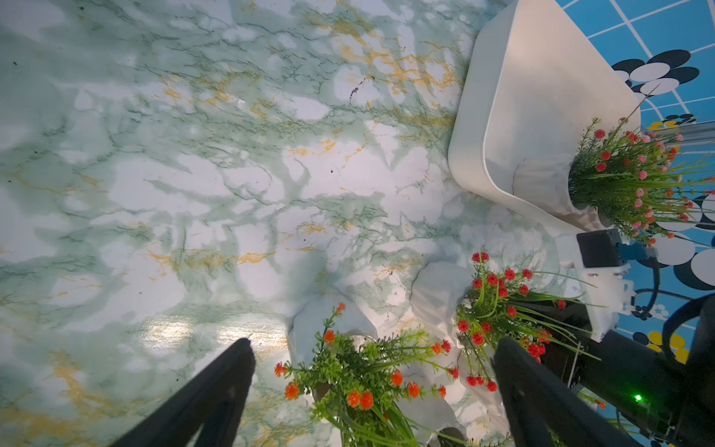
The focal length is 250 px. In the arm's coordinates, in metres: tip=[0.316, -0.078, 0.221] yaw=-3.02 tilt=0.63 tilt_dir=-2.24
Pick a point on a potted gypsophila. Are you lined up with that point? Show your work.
Potted gypsophila: at (353, 380)
Going straight down, the gripper lands at: (283, 251)
Offset right in the picture ≈ 0.024 m
Offset up in the picture ≈ -0.061 m
Picture right, in the arm's axes = (cos(yaw), sin(yaw)) = (cos(-3.02), sin(-3.02)) = (-0.993, -0.121)
Picture up, in the arm's axes = (-sin(yaw), cos(yaw)) = (0.121, -0.993)
Move = offset right × picture right + offset up × picture up = 0.024 × (-0.993, -0.121) + (-0.061) × (0.121, -0.993) = (-0.031, 0.058) m
Target = tip + move = (0.316, -0.078) + (-0.031, 0.058) = (0.285, -0.020) m
Distance to move = √((-0.031)² + 0.058²) = 0.066 m
Lined up (within 0.02 m)? 0.066 ≥ 0.02, so no
